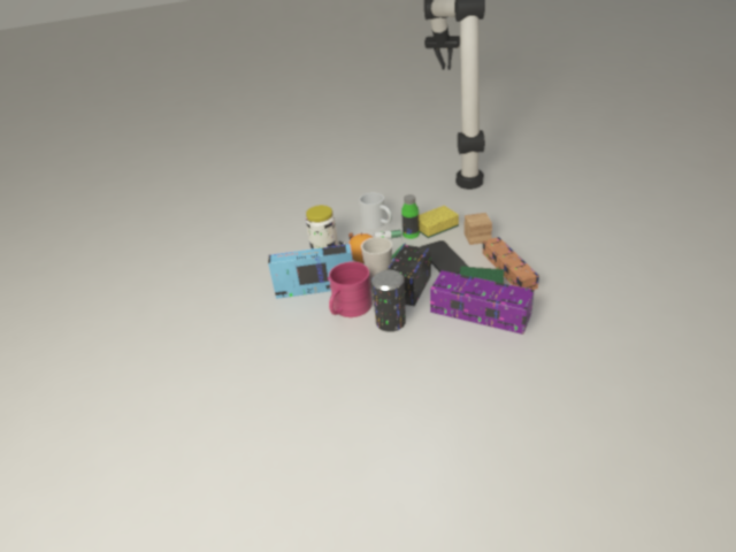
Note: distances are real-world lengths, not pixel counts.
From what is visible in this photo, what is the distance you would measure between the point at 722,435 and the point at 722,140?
1251 mm

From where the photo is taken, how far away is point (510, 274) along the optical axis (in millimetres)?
1279

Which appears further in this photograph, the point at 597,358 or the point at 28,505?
the point at 597,358

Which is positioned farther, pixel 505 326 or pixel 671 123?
pixel 671 123

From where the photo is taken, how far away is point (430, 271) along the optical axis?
4.347 feet

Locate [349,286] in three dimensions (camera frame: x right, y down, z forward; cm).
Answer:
(-4.0, 2.3, 118.7)

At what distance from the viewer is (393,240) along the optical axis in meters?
1.476

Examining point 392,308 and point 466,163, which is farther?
point 466,163

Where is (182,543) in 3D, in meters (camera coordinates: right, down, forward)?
(-0.280, 0.404, 0.844)

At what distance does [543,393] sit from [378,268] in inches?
17.43

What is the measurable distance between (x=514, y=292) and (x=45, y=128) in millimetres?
2234

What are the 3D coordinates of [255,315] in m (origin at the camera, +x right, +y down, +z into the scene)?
(-0.255, 0.090, 1.270)

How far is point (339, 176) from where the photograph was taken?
1813 millimetres

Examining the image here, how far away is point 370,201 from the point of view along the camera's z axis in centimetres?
155.7

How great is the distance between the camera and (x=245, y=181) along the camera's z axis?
72.53 inches

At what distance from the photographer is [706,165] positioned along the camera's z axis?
1.675 m

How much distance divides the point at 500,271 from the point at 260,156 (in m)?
1.071

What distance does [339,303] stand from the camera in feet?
4.009

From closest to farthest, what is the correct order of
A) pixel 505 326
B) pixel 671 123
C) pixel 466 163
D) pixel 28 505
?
pixel 28 505
pixel 505 326
pixel 466 163
pixel 671 123

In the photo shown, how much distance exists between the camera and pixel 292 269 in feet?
4.170

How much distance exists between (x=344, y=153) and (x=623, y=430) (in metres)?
1.330

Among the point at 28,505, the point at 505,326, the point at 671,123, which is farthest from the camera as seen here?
the point at 671,123

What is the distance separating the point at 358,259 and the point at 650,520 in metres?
0.810
